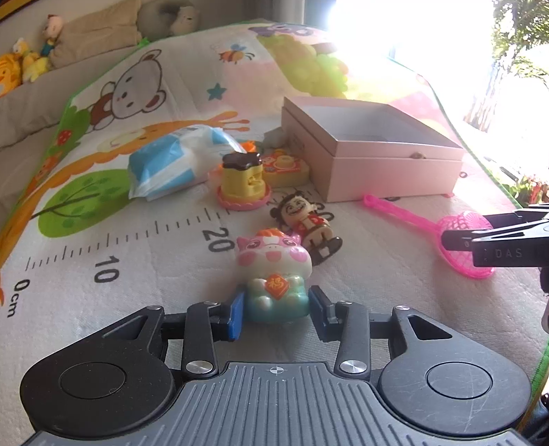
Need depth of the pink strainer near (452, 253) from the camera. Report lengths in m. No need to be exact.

0.19 m

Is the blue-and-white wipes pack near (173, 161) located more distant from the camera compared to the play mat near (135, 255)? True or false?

true

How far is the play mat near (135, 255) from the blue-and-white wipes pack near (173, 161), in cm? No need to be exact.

9 cm

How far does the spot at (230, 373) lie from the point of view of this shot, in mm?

58 mm

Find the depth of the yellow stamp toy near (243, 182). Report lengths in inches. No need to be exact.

9 in

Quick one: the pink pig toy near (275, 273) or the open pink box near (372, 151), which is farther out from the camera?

the open pink box

